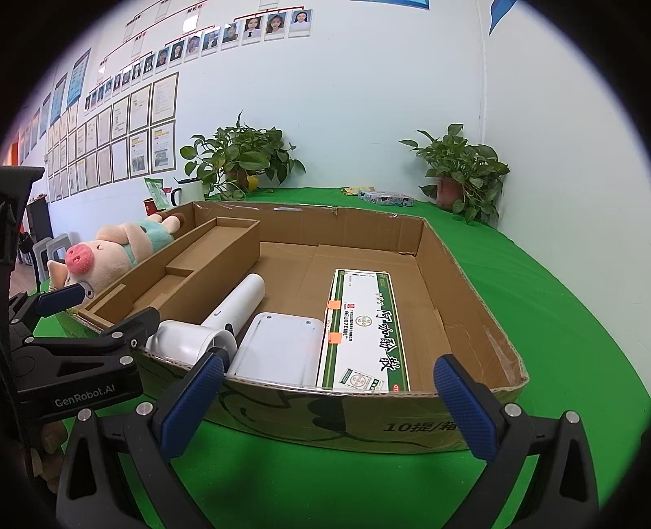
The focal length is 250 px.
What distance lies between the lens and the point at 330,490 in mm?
117

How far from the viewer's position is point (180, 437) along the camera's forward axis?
0.197 feet

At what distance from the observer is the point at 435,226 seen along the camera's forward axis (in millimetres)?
693

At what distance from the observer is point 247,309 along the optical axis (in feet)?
0.768

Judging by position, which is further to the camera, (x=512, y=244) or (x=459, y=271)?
(x=512, y=244)

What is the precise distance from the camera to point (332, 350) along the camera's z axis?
0.174 metres

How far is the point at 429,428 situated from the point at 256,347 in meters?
0.139

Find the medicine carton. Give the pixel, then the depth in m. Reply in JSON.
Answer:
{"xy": [362, 326], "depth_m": 0.199}

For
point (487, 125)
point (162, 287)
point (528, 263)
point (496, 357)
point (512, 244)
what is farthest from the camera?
point (487, 125)

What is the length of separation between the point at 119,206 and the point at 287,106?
1508 mm

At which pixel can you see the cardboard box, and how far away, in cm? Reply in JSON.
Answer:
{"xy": [366, 411], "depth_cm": 11.2}

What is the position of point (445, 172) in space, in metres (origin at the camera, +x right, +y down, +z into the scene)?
(0.455, -0.421, 0.831)

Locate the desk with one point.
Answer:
[549, 309]

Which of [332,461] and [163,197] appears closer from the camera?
[332,461]

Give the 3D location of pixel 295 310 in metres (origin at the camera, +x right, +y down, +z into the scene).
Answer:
(-0.037, 0.033, 0.282)

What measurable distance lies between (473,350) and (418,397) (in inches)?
4.25

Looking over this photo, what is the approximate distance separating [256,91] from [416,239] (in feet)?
3.838

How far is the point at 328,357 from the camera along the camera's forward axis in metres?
0.168

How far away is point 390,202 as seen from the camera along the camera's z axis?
0.898 m

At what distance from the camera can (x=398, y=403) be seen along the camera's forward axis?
4.18 inches
